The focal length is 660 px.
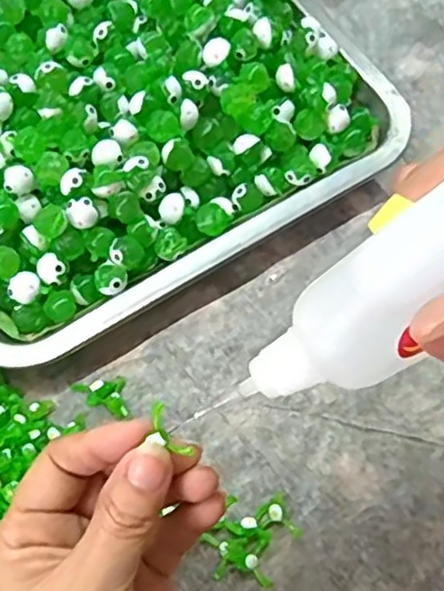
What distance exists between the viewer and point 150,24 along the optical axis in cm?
36.4

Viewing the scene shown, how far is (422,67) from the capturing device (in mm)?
405

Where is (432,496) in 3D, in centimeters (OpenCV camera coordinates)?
(9.4, 9.1, 30.4)

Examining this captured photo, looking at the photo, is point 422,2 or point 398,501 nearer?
point 398,501

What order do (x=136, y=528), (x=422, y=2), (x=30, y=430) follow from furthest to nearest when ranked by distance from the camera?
1. (x=422, y=2)
2. (x=30, y=430)
3. (x=136, y=528)

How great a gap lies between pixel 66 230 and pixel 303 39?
0.538 feet

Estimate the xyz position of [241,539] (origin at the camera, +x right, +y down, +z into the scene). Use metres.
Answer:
(0.008, 0.106, 0.283)

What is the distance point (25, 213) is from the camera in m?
0.314

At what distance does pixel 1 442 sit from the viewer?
27.8 centimetres

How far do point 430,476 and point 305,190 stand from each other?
0.150 m

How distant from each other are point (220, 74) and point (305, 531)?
22.7 cm

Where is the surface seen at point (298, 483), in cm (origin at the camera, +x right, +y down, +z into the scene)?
(3.4, 8.6, 30.1)

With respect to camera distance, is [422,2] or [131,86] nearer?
[131,86]

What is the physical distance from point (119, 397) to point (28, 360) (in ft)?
0.147

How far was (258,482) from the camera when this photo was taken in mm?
299

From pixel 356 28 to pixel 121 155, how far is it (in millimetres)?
182

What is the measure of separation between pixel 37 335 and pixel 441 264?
0.195m

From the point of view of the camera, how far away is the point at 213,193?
344 millimetres

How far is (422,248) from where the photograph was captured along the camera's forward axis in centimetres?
16.2

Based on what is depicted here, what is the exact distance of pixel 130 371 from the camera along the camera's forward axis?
313mm

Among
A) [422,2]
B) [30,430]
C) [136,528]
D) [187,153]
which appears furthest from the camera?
[422,2]

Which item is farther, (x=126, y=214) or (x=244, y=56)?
(x=244, y=56)

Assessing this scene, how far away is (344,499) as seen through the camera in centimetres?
30.0
